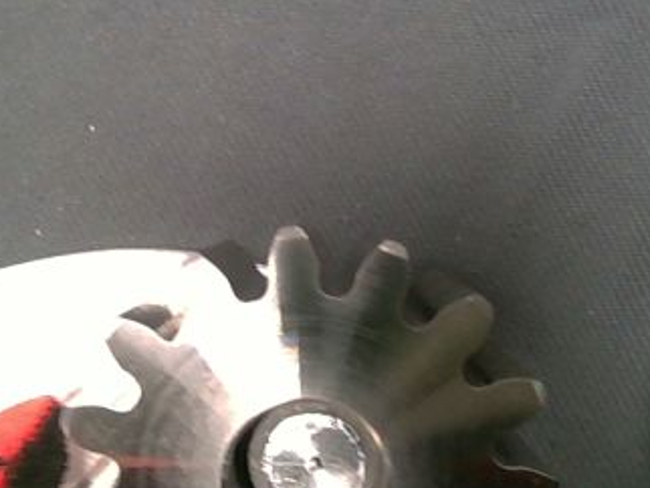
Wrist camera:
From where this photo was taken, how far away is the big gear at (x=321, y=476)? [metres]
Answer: 0.082 m.
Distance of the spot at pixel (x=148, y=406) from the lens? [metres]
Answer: 0.081 m.
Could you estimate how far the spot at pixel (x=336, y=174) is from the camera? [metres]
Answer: 0.116 m.
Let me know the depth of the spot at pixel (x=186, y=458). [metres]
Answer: 0.081 m.
